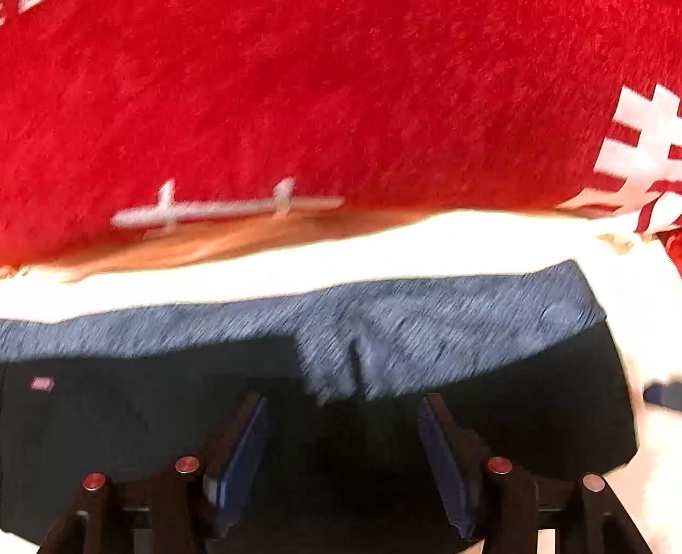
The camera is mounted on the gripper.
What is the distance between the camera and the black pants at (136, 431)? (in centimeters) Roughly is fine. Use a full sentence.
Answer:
The range from the camera to the black pants at (136, 431) is 16 cm.
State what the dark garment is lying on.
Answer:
The dark garment is lying on a cream-coloured surface.
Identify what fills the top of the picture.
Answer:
It is a red, fuzzy fabric with white markings.
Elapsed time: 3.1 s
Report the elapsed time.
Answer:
3.1 s
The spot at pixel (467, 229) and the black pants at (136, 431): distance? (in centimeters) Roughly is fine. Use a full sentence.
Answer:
The segment joining the spot at pixel (467, 229) and the black pants at (136, 431) has a length of 27 cm.
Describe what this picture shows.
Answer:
Two dark gripper fingers reach toward a black garment with a grey band, spread on a cream surface below a red fabric with white markings.
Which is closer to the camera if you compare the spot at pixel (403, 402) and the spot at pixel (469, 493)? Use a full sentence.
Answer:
In this photo, of the spot at pixel (403, 402) and the spot at pixel (469, 493), the one closer to the camera is the spot at pixel (469, 493).
